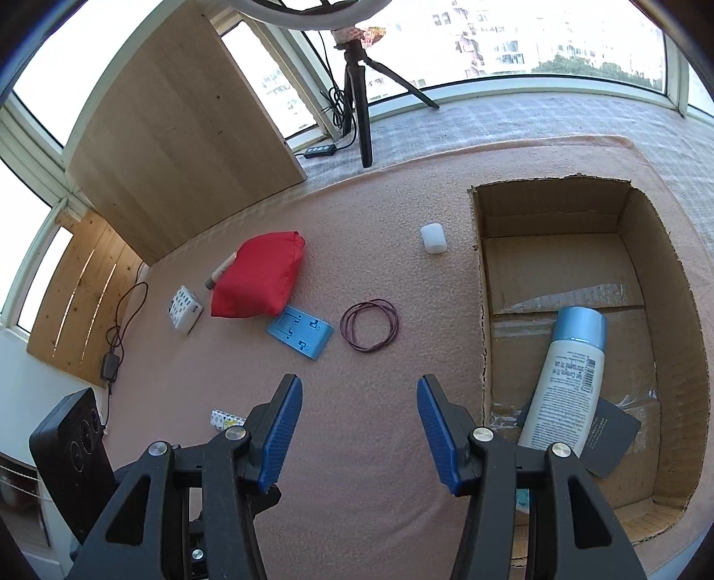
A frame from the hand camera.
### distance camera pixel (350,241)
(Unit: inches) Tell me briefly.
Maybe 12 inches.

### What depth does the camera see pixel (168,254) at? (Unit: inches) Tell me briefly.
22 inches or so.

### Camera-to-pixel (351,383) range? (Unit: inches) Tell me briefly.
9 inches.

### So how far away from us is pixel (152,408) in this picture? (Unit: inches) Tell me briefly.
Roughly 13 inches from the viewpoint.

### Tell me which of pixel (509,151) and pixel (566,205) is more distant from the lens. Tell me briefly.
Pixel (509,151) is further.

### how far away is pixel (410,316) from the camera in this shot
(Unit: inches) Tell me briefly.
Looks like 9 inches.

